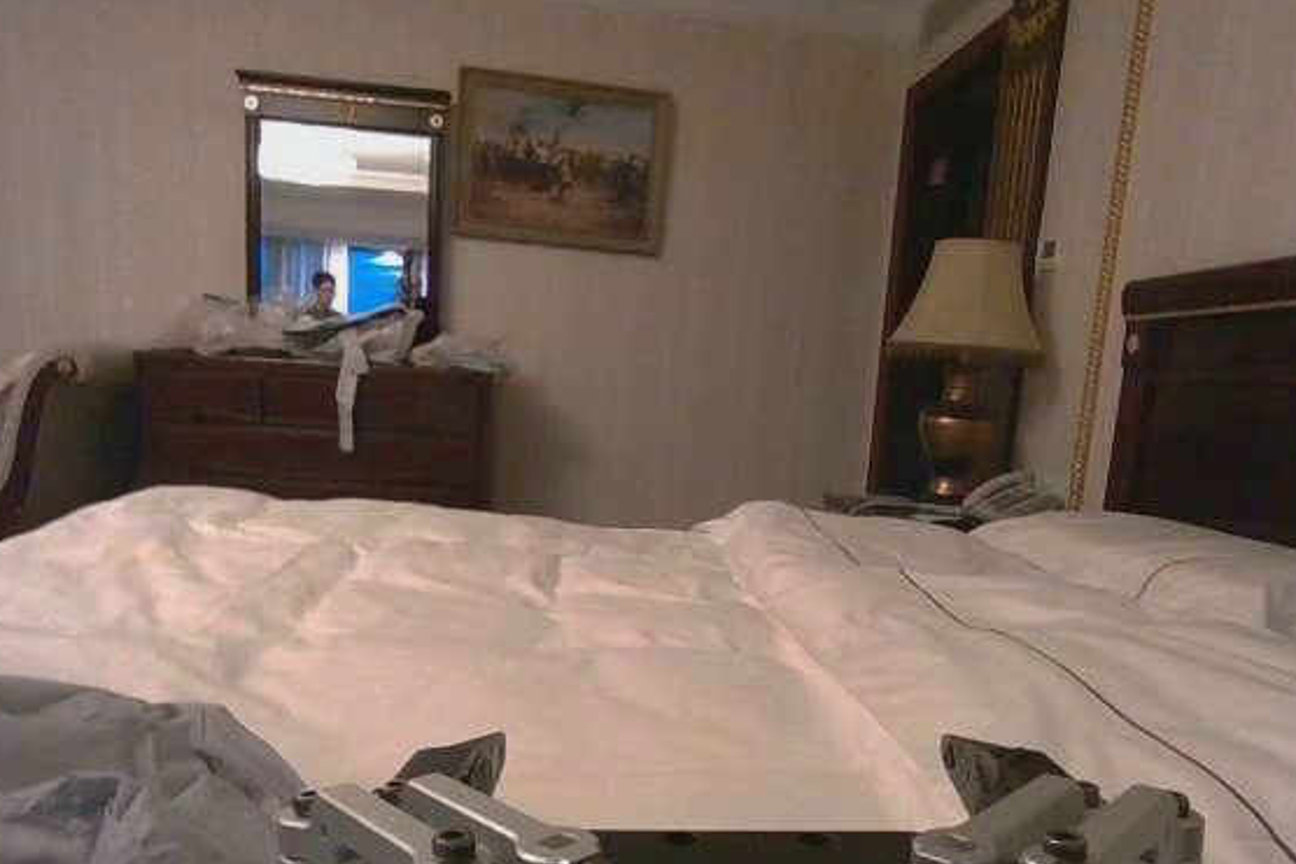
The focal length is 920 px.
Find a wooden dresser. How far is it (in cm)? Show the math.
Position in the image: (234, 420)
Opposite edges: (141, 416), (487, 442)
Size in the image = sqrt((487 - 141)^2 + (442 - 416)^2) = 347 px
True size ≈ 115.4 cm
Depth = focal length * true size / size in the image = 920 * 115.4 / 347 = 306.0 cm
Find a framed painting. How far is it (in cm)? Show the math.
Position in the image: (565, 161)
Opposite edges: (459, 151), (667, 172)
Size in the image = sqrt((667 - 459)^2 + (172 - 151)^2) = 209 px
True size ≈ 81.5 cm
Depth = focal length * true size / size in the image = 920 * 81.5 / 209 = 358.8 cm
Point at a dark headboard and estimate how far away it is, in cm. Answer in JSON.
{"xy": [1280, 378], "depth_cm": 168.0}
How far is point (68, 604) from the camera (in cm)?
98.2
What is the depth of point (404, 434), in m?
3.189
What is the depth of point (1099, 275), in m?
2.351
